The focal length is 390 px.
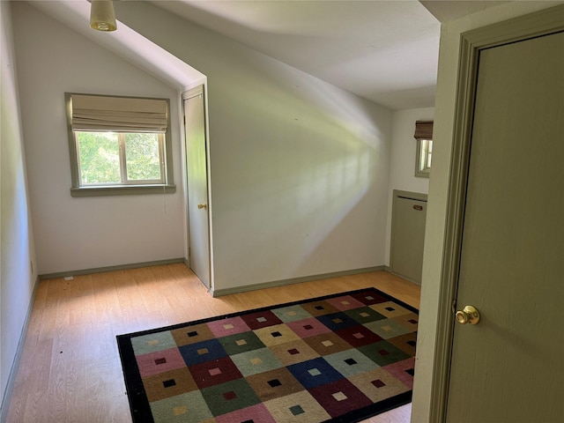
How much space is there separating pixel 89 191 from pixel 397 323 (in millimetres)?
3328

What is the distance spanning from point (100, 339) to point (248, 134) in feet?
6.82

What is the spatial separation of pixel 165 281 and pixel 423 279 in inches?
125

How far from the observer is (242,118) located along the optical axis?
356 centimetres

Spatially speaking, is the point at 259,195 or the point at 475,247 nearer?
the point at 475,247

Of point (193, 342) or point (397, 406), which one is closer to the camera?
point (397, 406)

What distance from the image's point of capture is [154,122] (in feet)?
14.0

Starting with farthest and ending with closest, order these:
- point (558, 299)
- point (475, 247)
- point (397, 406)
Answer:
point (397, 406) → point (475, 247) → point (558, 299)

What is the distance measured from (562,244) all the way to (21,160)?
399 cm

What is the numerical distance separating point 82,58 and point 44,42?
0.34 metres

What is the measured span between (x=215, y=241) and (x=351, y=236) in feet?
5.06

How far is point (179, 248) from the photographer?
15.6 feet

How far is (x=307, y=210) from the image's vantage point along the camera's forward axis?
4.02 m

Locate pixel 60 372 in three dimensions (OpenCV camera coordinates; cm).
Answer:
(-142, 103, 251)

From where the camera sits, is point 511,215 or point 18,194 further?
point 18,194

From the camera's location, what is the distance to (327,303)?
11.9 feet

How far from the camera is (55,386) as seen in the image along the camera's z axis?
93.1 inches

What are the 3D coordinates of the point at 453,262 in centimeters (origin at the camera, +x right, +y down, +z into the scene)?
(62, 18, 143)

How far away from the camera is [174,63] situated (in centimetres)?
347

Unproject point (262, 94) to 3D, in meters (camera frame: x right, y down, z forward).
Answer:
(-0.18, -1.07, 3.60)

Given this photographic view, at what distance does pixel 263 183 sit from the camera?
376 cm

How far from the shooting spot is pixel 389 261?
4496 mm

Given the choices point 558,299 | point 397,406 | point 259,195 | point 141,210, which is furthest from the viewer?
point 141,210
